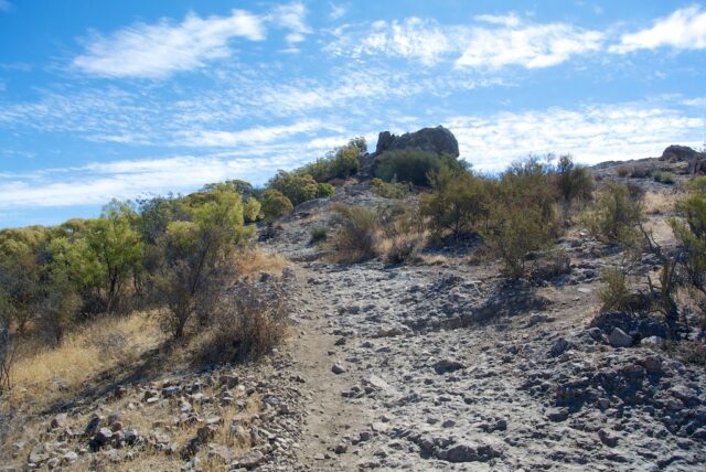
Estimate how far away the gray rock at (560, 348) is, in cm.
694.1
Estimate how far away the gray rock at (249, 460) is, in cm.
576.2
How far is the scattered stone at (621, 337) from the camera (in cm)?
662.9
